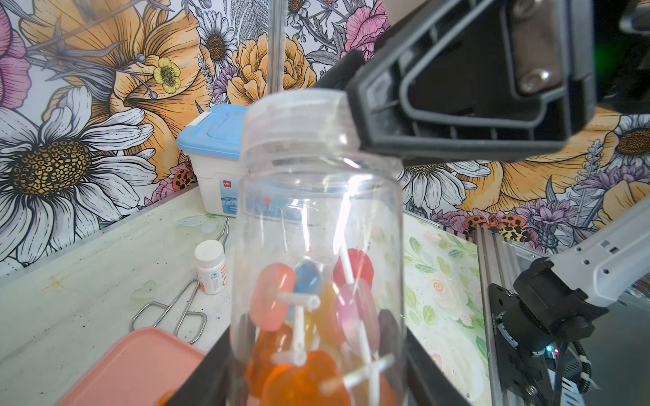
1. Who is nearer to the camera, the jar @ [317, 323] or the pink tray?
the jar
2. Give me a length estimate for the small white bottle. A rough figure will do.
approx. 88 millimetres
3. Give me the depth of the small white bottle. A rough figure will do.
approx. 356 millimetres
